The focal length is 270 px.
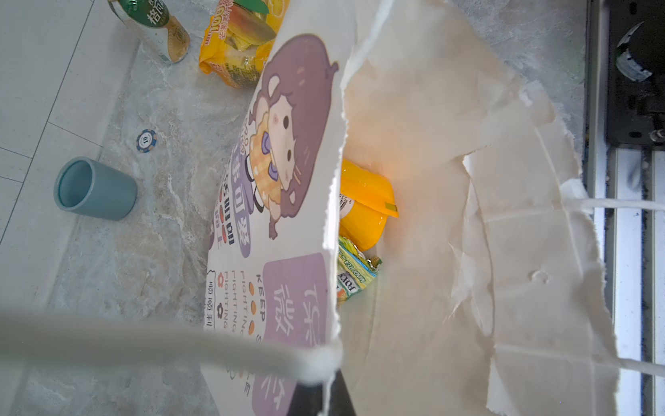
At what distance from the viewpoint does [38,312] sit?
41.7 centimetres

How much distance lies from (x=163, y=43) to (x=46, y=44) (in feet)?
0.582

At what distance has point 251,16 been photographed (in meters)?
0.396

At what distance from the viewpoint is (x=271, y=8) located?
1.303ft

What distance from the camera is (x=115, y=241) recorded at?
0.416 meters

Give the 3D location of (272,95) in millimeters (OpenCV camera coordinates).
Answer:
(-30, -51, 129)

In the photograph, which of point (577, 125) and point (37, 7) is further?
point (37, 7)

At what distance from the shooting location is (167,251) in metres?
0.393

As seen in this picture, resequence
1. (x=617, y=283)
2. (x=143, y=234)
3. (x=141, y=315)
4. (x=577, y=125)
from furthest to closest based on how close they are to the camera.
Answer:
(x=143, y=234) > (x=141, y=315) > (x=577, y=125) > (x=617, y=283)

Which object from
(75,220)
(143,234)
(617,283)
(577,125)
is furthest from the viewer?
(75,220)

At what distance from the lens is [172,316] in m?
0.370

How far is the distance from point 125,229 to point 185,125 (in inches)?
7.25

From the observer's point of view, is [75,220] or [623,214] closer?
[623,214]

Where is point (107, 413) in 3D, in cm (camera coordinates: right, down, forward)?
(-31.3, 26.7, 35.5)

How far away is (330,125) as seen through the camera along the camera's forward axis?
0.289 feet

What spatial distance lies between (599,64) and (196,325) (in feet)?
1.925

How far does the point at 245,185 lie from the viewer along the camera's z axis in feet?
0.490

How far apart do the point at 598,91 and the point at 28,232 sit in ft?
2.714

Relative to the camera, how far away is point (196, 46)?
47.7cm

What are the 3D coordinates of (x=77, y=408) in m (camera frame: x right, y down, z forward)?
(-0.368, 0.270, 0.365)

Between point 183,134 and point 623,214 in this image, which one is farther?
point 183,134

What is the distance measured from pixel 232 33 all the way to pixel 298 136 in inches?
15.14

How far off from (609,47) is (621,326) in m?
0.291
